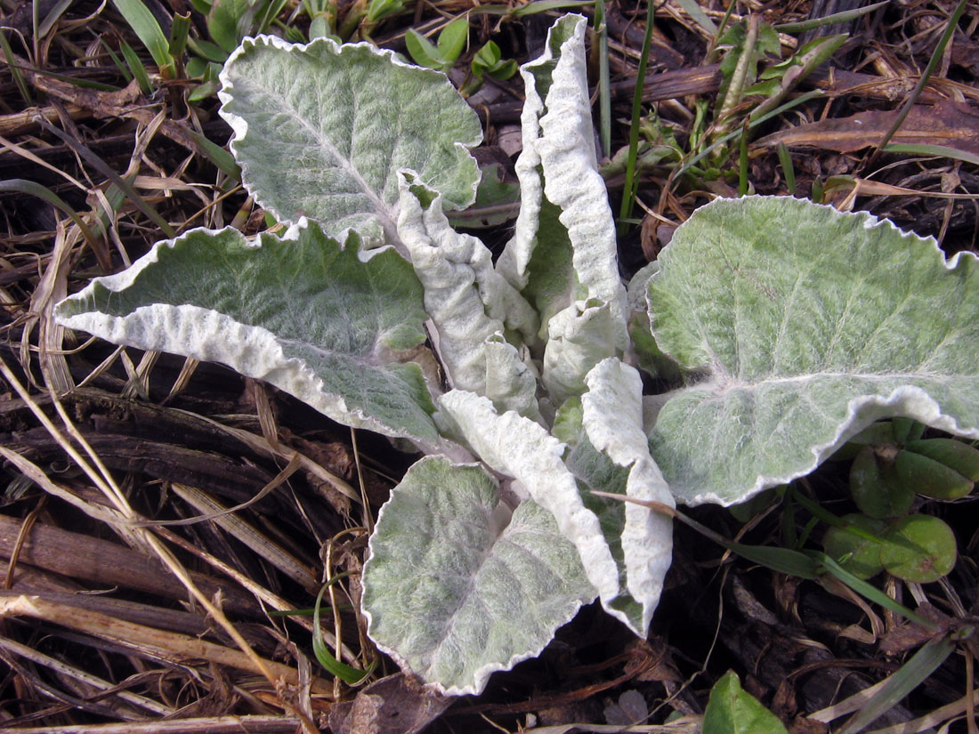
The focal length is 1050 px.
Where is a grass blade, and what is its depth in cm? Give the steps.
Location: (867, 589)
Edge pixels: (805, 551), (934, 628)
Size in pixels = √((934 - 805)² + (628 - 551)²) = 150 px
Physical size ≈ 4.1 cm
Distance = focal length · physical size / size in pixels = 1050 · 4.1 / 150 = 28.7 cm
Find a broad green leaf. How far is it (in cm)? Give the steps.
Location: (279, 320)
Edge pixels: (91, 282), (414, 350)
Size in pixels = √((414 - 91)² + (350 - 282)²) = 330 px
Physical size ≈ 9.1 cm
Distance = focal length · physical size / size in pixels = 1050 · 9.1 / 330 = 29.0 cm
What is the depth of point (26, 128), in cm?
38.0
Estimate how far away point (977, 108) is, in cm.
37.1
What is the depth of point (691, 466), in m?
0.286
